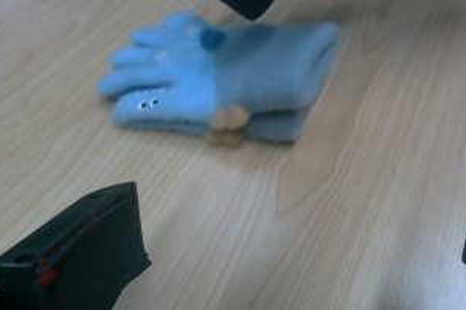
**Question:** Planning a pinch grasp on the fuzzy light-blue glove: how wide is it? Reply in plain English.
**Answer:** I'd say 0.06 m.

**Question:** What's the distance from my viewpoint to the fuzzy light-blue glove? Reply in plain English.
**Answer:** 0.17 m from the camera.

